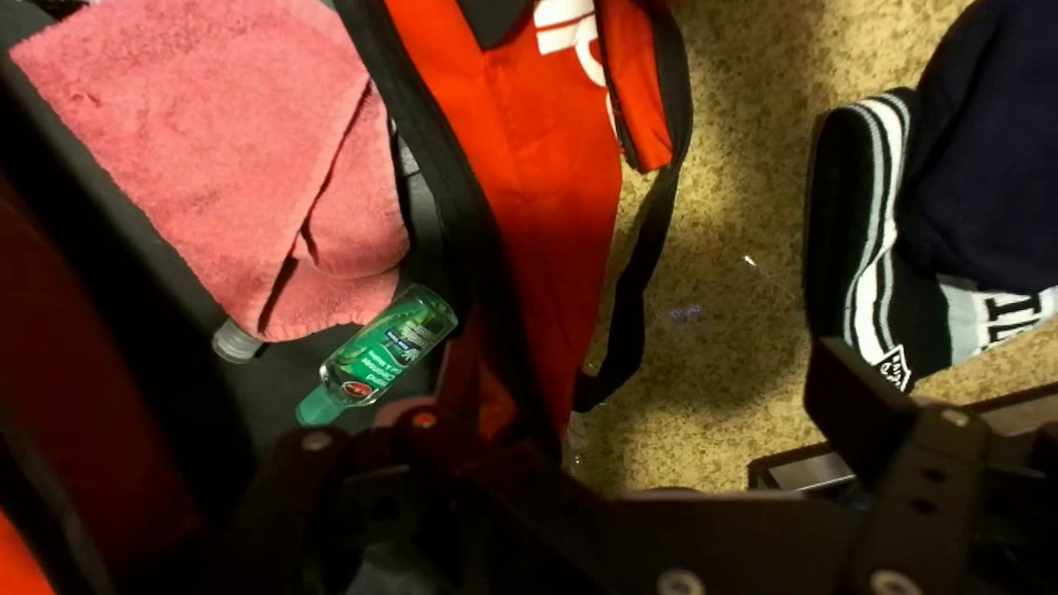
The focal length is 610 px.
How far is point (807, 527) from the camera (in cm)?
9.0
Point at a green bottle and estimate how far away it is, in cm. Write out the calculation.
Position in the image: (413, 325)
Edge pixels: (351, 338), (391, 384)
Size in the image = sqrt((391 - 351)^2 + (384 - 338)^2) = 61 px
True size ≈ 3.7 cm
Depth = focal length * true size / size in the image = 610 * 3.7 / 61 = 37.0 cm
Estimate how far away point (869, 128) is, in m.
0.336
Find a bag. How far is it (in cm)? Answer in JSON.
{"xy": [531, 88], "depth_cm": 26.4}
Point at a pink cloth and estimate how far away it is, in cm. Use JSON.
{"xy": [211, 93], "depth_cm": 26.4}
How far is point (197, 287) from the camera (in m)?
0.354
